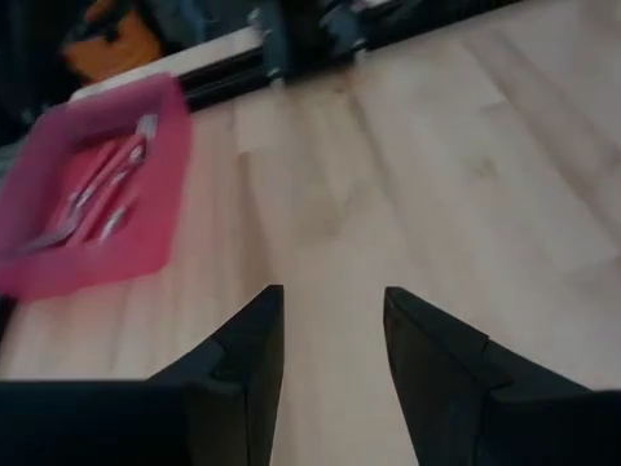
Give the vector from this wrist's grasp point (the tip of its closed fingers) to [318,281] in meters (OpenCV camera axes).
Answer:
(-0.002, 0.019, 0.230)

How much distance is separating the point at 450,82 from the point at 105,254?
15.10 inches

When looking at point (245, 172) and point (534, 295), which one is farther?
point (245, 172)

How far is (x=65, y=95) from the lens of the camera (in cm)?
240.1

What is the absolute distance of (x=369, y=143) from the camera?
1.387 ft

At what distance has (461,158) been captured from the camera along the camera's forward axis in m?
0.378

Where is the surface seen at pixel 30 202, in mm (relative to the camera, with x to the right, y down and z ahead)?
(-315, -34, 465)

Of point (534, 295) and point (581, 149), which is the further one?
point (581, 149)

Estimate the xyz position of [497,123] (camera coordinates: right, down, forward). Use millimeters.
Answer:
(174, -102, 391)

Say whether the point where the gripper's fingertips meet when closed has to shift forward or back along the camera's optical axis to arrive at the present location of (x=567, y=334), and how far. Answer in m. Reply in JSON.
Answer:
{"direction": "forward", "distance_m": 0.155}

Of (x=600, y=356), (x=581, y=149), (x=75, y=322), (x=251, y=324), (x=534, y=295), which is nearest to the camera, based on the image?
(x=251, y=324)

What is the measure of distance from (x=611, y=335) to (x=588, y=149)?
0.544ft

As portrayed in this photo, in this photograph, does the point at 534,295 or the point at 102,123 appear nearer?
the point at 534,295

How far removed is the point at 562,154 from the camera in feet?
1.151

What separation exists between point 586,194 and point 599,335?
0.117 m

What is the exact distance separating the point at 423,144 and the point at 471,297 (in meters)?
0.167

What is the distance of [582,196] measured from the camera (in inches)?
12.66

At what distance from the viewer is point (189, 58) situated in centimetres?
63.2

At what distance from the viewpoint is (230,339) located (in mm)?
73

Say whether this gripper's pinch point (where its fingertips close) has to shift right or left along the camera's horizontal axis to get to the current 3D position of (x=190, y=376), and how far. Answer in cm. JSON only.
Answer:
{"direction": "left", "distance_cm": 2.6}

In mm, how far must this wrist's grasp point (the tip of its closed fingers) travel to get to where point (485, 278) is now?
225

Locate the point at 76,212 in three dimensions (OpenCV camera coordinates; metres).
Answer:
(-0.266, -0.023, 0.471)

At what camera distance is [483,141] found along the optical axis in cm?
38.3

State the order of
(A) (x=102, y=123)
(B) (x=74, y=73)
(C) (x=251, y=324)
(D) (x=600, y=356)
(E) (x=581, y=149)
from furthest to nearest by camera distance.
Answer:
(B) (x=74, y=73)
(A) (x=102, y=123)
(E) (x=581, y=149)
(D) (x=600, y=356)
(C) (x=251, y=324)

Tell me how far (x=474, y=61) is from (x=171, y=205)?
0.358 metres

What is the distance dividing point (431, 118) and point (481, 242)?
0.514 ft

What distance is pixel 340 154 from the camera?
0.423 meters
